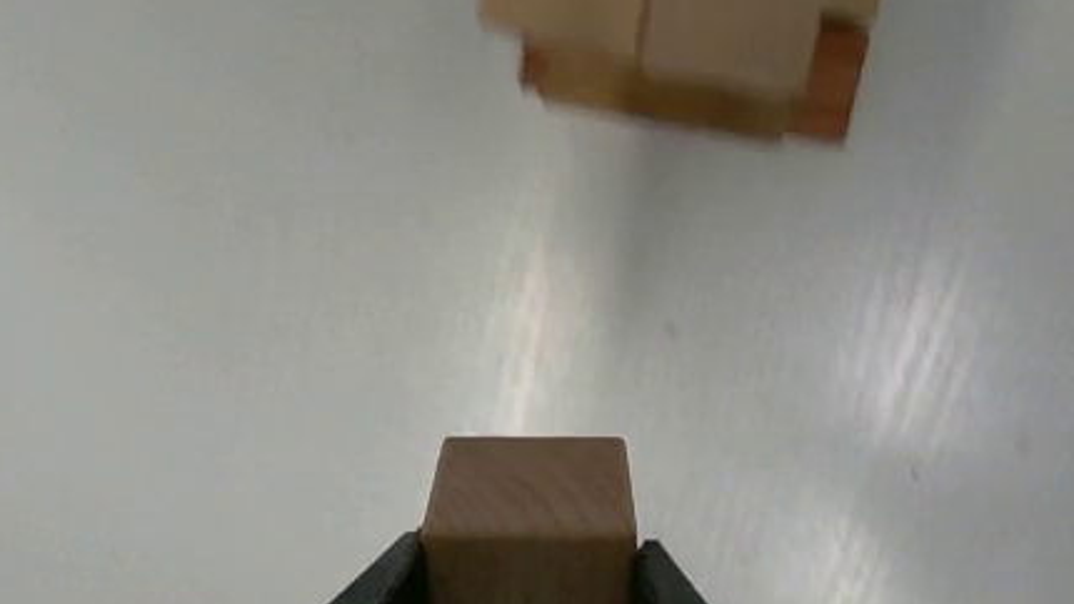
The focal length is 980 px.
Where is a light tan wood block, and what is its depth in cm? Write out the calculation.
Position in the image: (530, 562)
Edges: (428, 566), (633, 566)
Apparent size = 633 − 428 = 205 px
Real size ≈ 2.8 cm
Depth = focal length × real size ÷ apparent size = 980 × 2.8 ÷ 205 = 13.4 cm
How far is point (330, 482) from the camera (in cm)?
32.4
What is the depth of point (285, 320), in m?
0.31
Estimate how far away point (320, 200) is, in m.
0.29
